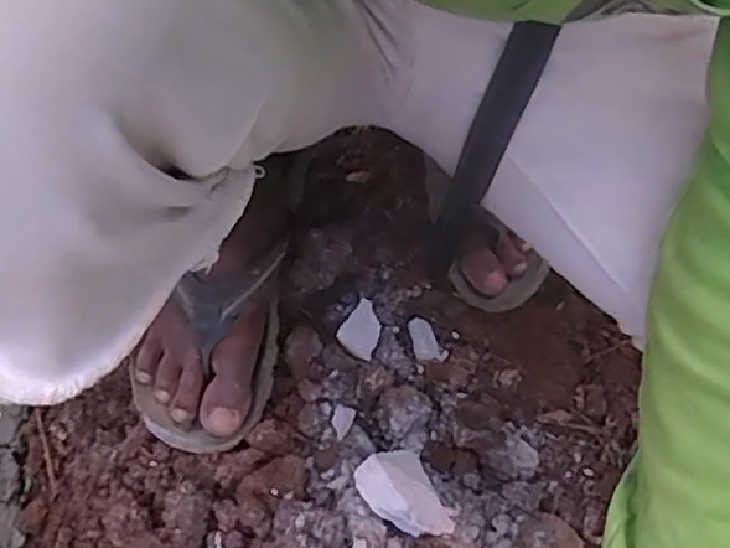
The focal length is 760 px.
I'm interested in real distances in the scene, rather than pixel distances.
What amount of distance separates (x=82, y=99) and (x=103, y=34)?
0.016m

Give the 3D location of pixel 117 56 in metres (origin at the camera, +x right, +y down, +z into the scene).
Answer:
(-0.060, -0.053, 0.184)

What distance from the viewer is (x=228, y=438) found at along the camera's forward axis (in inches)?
21.79

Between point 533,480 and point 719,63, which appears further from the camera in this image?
point 533,480

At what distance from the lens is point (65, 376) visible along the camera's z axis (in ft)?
0.771

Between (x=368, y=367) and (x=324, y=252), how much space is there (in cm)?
10.4

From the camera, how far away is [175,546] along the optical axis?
52.5 centimetres

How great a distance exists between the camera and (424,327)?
67.7 centimetres

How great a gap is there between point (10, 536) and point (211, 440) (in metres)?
0.234

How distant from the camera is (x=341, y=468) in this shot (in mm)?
566

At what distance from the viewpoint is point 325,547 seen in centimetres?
50.9

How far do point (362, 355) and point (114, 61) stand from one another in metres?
0.463

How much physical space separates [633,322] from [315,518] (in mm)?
252

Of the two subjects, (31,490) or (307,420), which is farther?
(31,490)

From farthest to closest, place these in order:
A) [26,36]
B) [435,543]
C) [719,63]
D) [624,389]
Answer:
[624,389] → [435,543] → [719,63] → [26,36]

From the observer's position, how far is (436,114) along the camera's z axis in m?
0.451

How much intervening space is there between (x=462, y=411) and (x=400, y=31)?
12.75 inches

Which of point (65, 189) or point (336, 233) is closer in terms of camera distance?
point (65, 189)

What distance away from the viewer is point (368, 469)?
0.535 m

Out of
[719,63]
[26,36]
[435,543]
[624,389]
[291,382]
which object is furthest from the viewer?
[624,389]

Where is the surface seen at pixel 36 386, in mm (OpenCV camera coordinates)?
(-101, 35, 235)

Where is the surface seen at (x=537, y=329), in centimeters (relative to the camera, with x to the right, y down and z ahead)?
(16.1, 5.1, 71.0)

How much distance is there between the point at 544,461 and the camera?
63.8 centimetres
